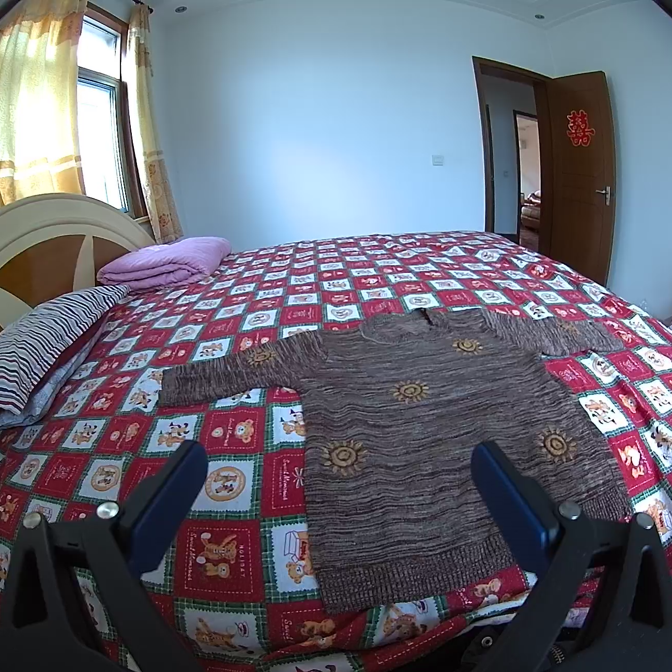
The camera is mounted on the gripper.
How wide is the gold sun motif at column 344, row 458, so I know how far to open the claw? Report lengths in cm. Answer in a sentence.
The breadth of the gold sun motif at column 344, row 458 is about 4.9 centimeters.
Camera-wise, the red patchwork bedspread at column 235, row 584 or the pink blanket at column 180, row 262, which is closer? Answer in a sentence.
Between the red patchwork bedspread at column 235, row 584 and the pink blanket at column 180, row 262, the lens is nearest to the red patchwork bedspread.
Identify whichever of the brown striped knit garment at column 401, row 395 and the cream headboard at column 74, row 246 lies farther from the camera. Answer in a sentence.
Measured from the camera, the farther of the brown striped knit garment at column 401, row 395 and the cream headboard at column 74, row 246 is the cream headboard.
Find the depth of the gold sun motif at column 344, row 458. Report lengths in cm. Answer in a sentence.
The gold sun motif at column 344, row 458 is at a depth of 35.4 centimeters.
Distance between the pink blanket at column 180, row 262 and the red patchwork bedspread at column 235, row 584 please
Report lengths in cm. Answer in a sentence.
The segment joining the pink blanket at column 180, row 262 and the red patchwork bedspread at column 235, row 584 has a length of 113.2 centimeters.
